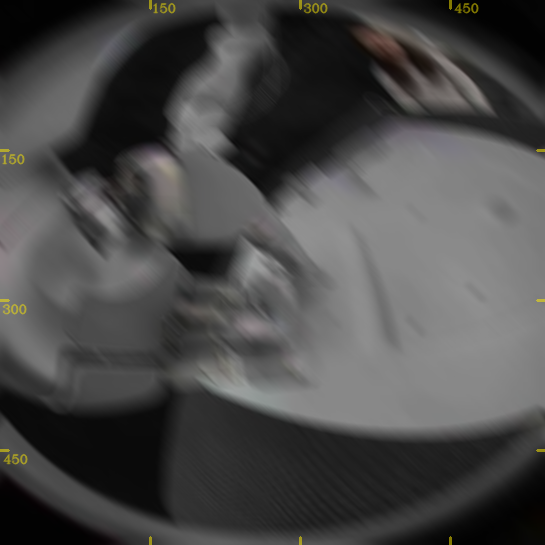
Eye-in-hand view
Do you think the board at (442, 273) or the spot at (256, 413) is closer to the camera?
The board at (442, 273) is closer.
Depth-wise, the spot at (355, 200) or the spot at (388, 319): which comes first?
The spot at (388, 319), it seems.
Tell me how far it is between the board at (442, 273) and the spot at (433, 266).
Approximately 0.007 meters.
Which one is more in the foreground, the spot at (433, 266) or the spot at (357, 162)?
the spot at (433, 266)
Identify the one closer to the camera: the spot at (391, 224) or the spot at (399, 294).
The spot at (399, 294) is the nearer one.
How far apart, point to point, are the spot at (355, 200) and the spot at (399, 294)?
approx 0.131 meters
